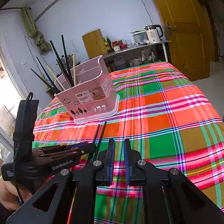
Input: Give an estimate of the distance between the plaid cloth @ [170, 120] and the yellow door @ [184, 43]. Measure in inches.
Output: It's about 61 inches.
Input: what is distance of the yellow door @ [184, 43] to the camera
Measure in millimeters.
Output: Its depth is about 975 millimeters.
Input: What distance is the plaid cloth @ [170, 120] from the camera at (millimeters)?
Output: Somewhere near 182 millimeters.
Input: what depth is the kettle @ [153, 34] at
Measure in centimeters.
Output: That's 92 centimeters.
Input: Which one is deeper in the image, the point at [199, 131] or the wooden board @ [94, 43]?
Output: The more distant is the wooden board @ [94, 43].
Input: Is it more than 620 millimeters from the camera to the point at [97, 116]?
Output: nope
